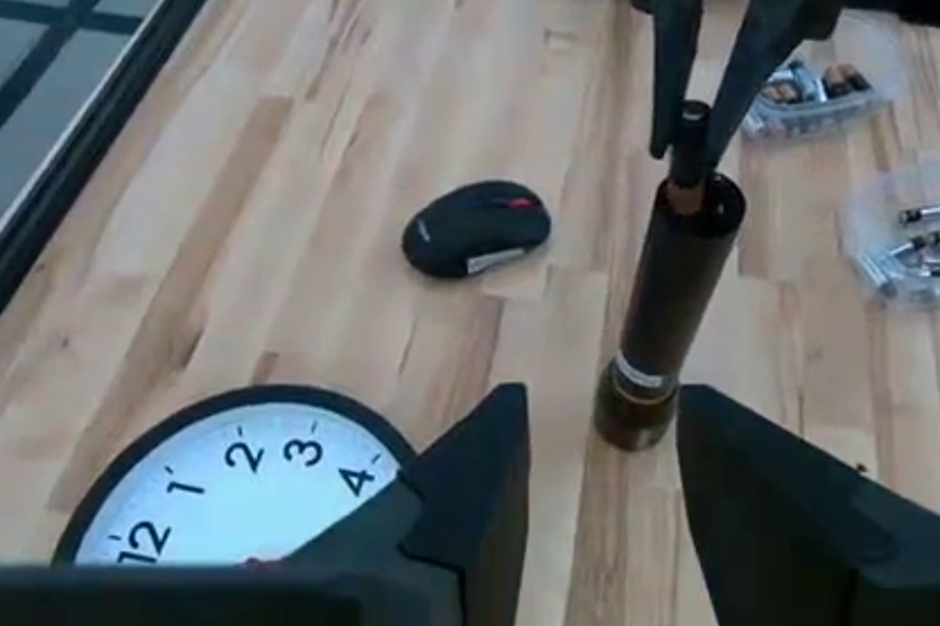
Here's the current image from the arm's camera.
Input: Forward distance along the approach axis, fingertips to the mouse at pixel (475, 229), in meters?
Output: 0.409 meters
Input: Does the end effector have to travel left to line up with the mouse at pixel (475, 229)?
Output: yes
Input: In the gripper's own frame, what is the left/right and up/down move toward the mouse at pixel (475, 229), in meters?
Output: left: 0.059 meters, then down: 0.077 meters
